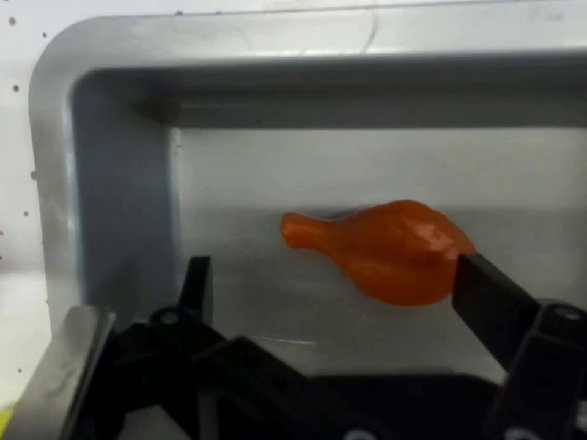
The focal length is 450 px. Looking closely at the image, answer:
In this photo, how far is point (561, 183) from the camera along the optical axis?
0.191m

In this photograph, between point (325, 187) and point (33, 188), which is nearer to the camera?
point (33, 188)

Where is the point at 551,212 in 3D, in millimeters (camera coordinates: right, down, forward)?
(106, -3, 194)

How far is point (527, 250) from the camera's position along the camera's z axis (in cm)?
19.8

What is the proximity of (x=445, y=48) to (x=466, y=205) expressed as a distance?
0.294 ft

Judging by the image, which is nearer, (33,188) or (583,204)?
(33,188)

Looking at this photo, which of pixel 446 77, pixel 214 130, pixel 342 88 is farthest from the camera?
pixel 214 130

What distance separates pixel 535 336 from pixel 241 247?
0.137 m

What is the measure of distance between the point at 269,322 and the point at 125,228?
0.277ft

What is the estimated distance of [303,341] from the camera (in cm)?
22.0

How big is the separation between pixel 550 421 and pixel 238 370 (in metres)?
0.053

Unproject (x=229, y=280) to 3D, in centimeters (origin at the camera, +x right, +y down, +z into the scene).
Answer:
(-3.2, 3.0, 21.9)

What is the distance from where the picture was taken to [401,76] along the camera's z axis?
0.488ft

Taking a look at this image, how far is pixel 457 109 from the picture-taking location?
19.0cm

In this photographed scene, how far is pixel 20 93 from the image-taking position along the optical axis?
6.01 inches

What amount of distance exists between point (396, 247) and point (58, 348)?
4.63 inches

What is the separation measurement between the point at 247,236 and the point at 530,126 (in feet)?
0.420

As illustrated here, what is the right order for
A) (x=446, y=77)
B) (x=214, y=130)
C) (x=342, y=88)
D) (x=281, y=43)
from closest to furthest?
(x=281, y=43), (x=446, y=77), (x=342, y=88), (x=214, y=130)

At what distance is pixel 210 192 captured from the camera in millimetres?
211

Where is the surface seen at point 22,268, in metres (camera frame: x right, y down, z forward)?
(-0.104, 0.019, 0.165)

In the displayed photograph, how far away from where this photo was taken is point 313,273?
0.213 meters

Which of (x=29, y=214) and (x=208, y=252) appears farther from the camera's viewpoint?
(x=208, y=252)

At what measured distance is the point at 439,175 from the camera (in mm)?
197
